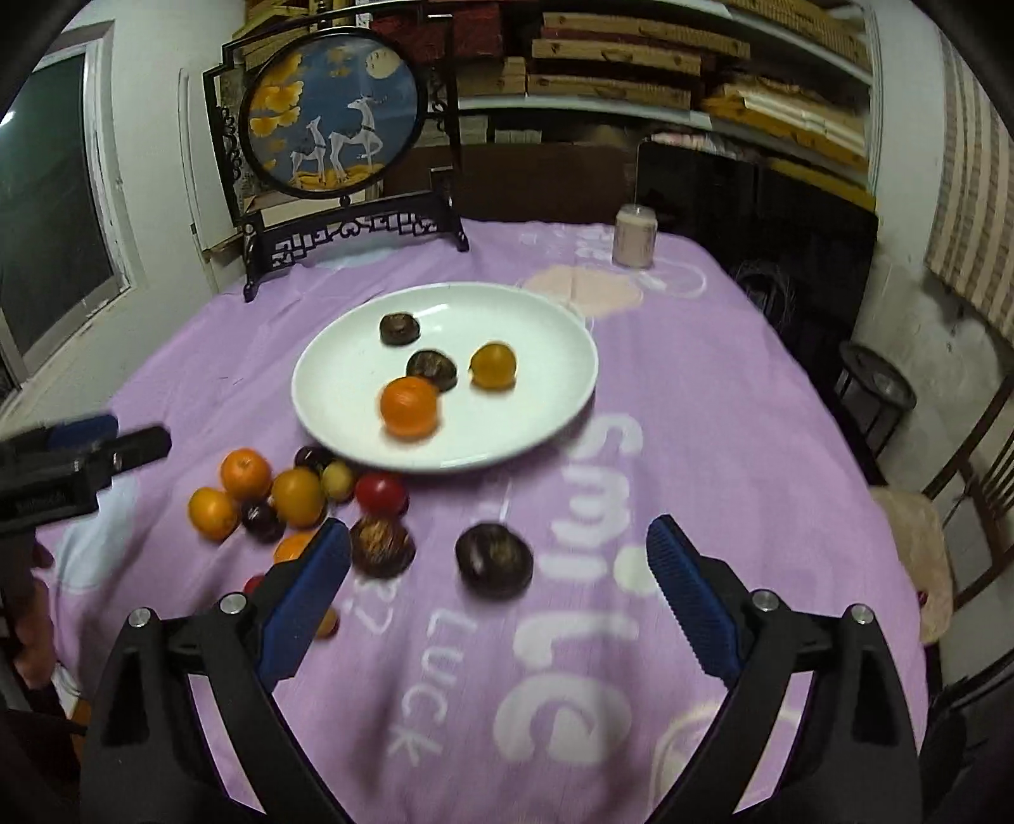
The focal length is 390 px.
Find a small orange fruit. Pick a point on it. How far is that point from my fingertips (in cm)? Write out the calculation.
Where the fingertips would meet: at (505, 521), depth ≈ 12.9 cm
Small orange fruit: at (410, 416), depth ≈ 26.4 cm
Ahead = object depth - fingertip depth = 26.4 - 12.9 = 13.5 cm
Right of the fingertips ≈ -6.4 cm
Down from the fingertips ≈ -3.5 cm
Total distance = sqrt(ahead^2 + right^2 + down^2) = sqrt(13.5^2 + (-6.4)^2 + (-3.5)^2) = 15.3 cm
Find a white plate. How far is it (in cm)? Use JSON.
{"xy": [343, 370], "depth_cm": 33.8}
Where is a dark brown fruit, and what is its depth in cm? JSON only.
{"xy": [494, 559], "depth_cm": 18.7}
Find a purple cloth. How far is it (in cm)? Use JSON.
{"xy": [564, 702], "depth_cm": 14.9}
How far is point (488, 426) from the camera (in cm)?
28.8
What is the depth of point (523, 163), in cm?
105.8
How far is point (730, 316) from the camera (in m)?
0.41
